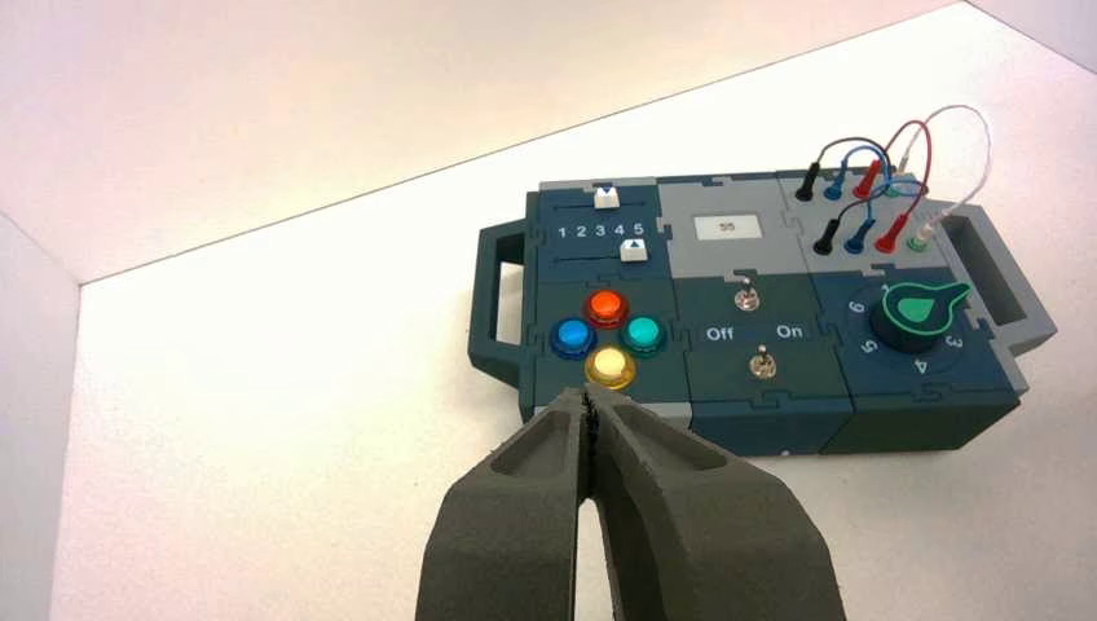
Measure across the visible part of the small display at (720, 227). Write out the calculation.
Physical size ≈ 4.9 cm
Opposite edges: (697, 229), (760, 225)
Size in the image = sqrt((760 - 697)^2 + (229 - 225)^2) = 63 px
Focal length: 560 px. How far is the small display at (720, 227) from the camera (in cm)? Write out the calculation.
Distance = focal length * physical size / size in the image = 560 * 4.9 / 63 = 43.6 cm
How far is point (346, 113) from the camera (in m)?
0.533
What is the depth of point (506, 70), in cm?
56.3
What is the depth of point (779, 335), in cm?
37.9
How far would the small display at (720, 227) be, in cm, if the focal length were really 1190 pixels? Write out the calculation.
Distance = focal length * physical size / size in the image = 1190 * 4.9 / 63 = 92.6 cm
